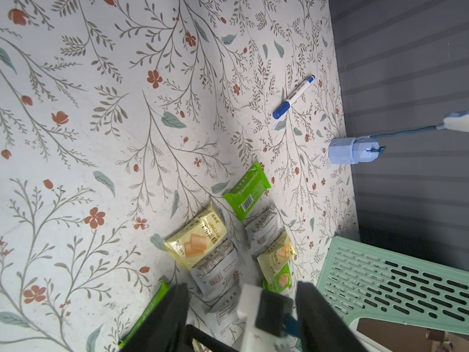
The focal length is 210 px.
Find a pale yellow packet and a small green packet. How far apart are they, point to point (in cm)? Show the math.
Pale yellow packet: pixel (197, 238), depth ~ 27.9 cm
Small green packet: pixel (281, 282), depth ~ 39.8 cm
Difference across the image ~ 17.7 cm
Depth difference = 39.8 - 27.9 = 11.9 cm
Distance = sqrt(difference across the image**2 + depth difference**2) = sqrt(17.7**2 + 11.9**2) = 21.3 cm
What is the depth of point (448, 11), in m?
0.392
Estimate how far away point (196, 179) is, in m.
0.294
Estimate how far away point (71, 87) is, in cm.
20.5
